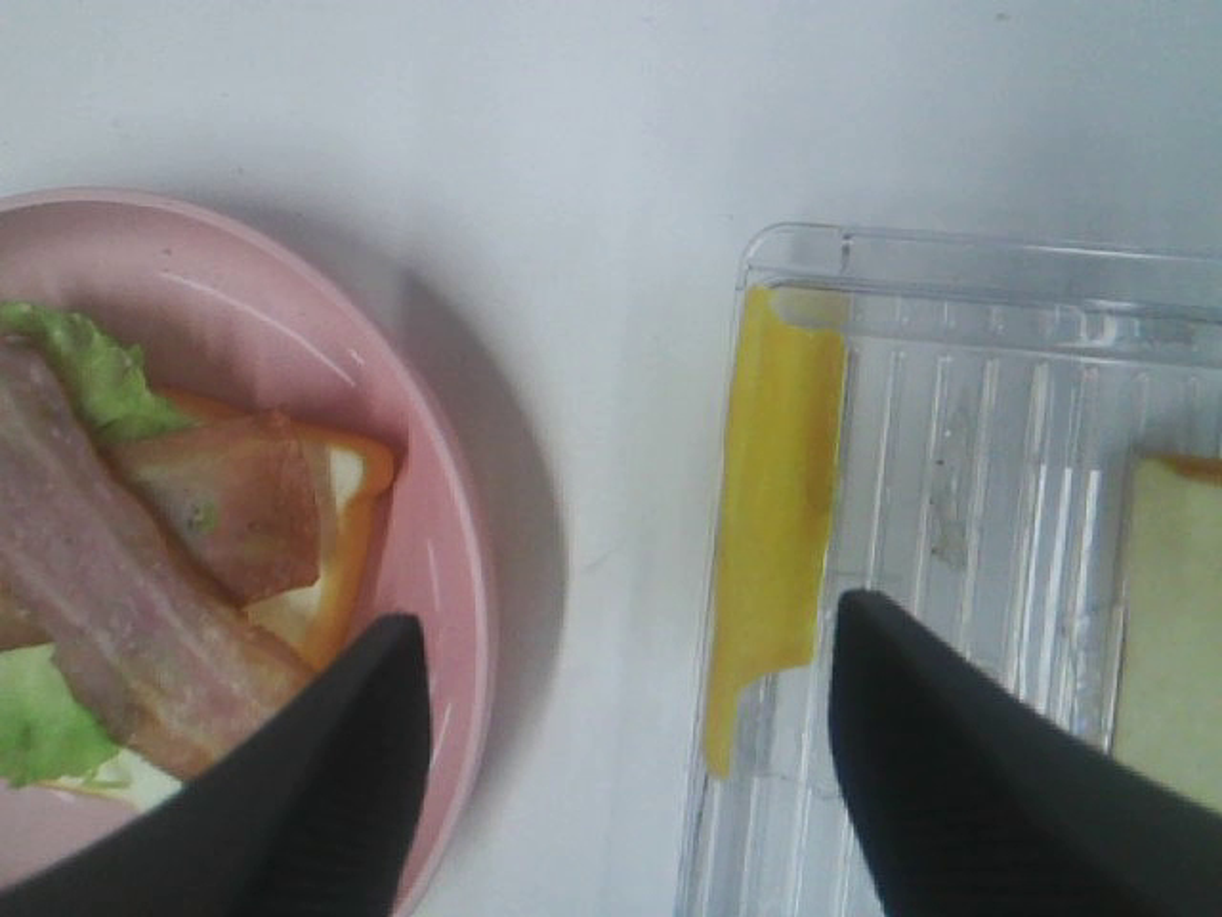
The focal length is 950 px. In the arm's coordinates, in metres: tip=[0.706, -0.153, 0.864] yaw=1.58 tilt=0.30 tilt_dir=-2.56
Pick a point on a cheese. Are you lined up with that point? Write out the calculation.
Cheese: pixel (774, 495)
Spot straight below the gripper: (681, 495)
Offset right in the picture ~ 0.022 m
Offset up in the picture ~ 0.005 m
Picture right, in the arm's axes = (cos(yaw), sin(yaw)) = (cos(1.58), sin(1.58)) = (-0.009, 1.000)
Picture up, in the arm's axes = (-sin(yaw), cos(yaw)) = (-1.000, -0.009)
Move = offset right * picture right + offset up * picture up = 0.022 * (-0.009, 1.000) + 0.005 * (-1.000, -0.009) = (-0.005, 0.022) m
Target = tip + move = (0.706, -0.153) + (-0.005, 0.022) = (0.701, -0.131) m
Distance to move = sqrt((-0.005)**2 + 0.022**2) = 0.023 m
Lined up (within 0.02 m)? 0.023 >= 0.02, so no
